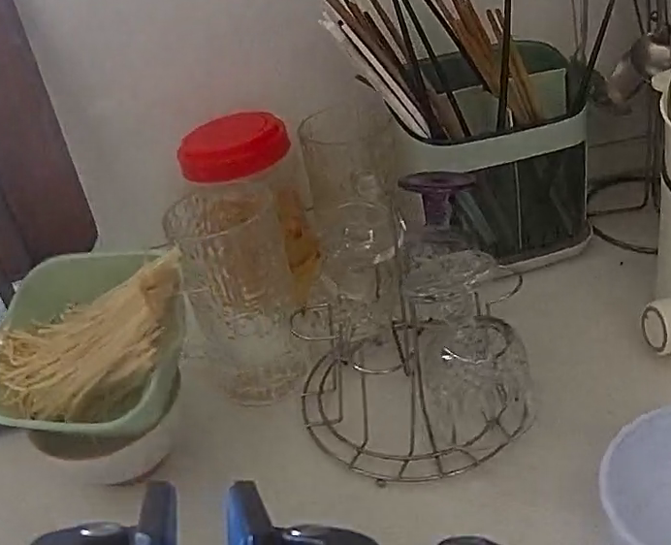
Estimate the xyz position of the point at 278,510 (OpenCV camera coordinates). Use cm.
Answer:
(-3.4, 15.7, 45.2)

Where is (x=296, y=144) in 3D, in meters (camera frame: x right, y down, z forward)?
(-0.030, -0.105, 0.581)

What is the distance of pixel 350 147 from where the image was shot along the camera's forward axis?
556 millimetres

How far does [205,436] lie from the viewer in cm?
51.8

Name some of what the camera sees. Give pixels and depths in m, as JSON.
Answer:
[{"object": "red-lidded jar", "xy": [240, 164], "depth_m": 0.542}, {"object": "chopstick holder", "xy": [502, 154], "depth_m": 0.553}]

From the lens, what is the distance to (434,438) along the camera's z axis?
480mm

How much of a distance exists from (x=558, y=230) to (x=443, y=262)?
22.1 cm

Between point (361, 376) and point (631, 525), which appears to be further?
point (361, 376)

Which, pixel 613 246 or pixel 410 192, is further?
pixel 613 246

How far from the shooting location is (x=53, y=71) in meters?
0.559

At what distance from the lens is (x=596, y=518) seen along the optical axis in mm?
407

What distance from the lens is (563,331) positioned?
0.551 meters

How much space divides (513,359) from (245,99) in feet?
1.084

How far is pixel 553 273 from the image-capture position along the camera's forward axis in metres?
0.613

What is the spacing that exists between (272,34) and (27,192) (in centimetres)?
24.4

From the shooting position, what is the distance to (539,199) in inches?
23.33

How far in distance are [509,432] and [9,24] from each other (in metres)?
0.487

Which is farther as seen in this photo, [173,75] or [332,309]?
[173,75]
